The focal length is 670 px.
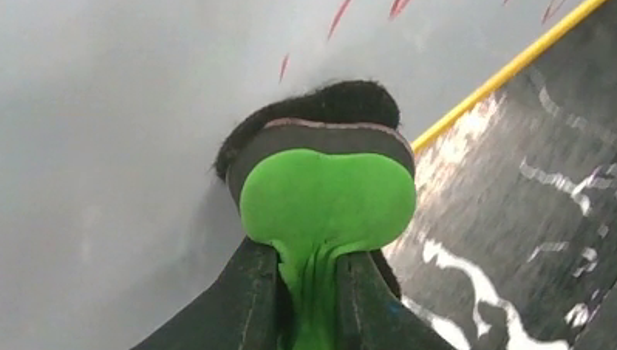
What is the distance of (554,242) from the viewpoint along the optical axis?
0.696 feet

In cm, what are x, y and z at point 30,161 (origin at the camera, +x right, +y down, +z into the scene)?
(-8.1, -0.4, 19.4)

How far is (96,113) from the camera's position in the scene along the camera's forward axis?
7.74 inches

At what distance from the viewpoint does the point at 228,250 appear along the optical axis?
0.659 ft

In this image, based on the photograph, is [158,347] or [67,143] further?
[67,143]

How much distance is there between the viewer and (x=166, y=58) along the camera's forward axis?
199 millimetres

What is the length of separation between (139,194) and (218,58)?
0.047 metres

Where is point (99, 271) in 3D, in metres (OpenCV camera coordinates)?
(-0.061, 0.028, 0.196)

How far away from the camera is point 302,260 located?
0.422 ft

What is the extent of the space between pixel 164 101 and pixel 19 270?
6.4 centimetres

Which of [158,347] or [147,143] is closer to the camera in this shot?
[158,347]

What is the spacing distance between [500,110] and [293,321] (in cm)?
11.3

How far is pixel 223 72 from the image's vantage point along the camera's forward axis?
20.1 centimetres

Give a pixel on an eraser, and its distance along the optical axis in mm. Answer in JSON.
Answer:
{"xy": [323, 189], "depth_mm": 123}

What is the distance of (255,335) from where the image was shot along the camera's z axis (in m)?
0.092

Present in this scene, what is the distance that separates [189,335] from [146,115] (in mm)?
119

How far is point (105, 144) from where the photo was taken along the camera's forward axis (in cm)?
19.7
